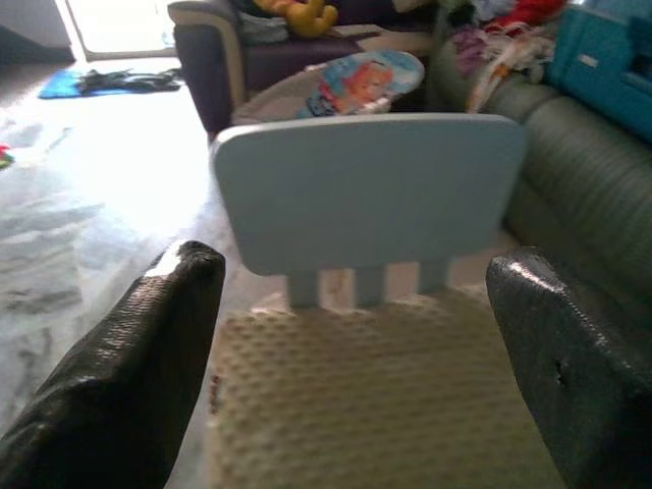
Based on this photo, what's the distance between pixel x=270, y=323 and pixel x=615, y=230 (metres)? 0.744
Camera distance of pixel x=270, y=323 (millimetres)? 546
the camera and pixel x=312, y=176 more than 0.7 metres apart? no
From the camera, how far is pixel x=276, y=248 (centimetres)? 52.2
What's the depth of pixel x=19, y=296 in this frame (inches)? 43.3
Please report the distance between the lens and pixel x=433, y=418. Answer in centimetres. 44.7
